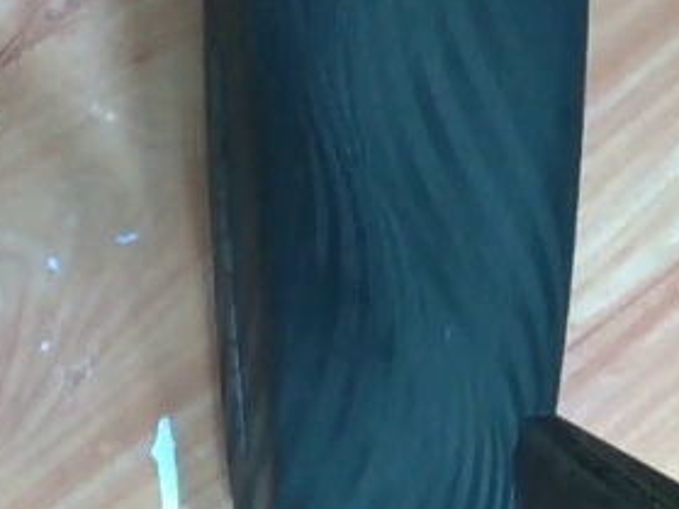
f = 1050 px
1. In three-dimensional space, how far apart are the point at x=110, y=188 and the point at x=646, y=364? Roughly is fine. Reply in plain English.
Close to 0.14 m.
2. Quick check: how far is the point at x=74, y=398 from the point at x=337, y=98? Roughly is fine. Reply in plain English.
Close to 0.08 m.
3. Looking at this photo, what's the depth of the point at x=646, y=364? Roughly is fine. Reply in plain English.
I'd estimate 0.26 m.
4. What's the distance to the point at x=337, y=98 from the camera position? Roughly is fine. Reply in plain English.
0.16 m or so.
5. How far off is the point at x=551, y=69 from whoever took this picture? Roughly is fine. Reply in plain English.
0.18 m, roughly.
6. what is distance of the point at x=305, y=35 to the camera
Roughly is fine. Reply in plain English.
It's roughly 0.16 m from the lens.
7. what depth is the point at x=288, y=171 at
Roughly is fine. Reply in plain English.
Roughly 0.16 m.
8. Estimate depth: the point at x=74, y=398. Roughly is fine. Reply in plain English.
Roughly 0.19 m from the viewpoint.
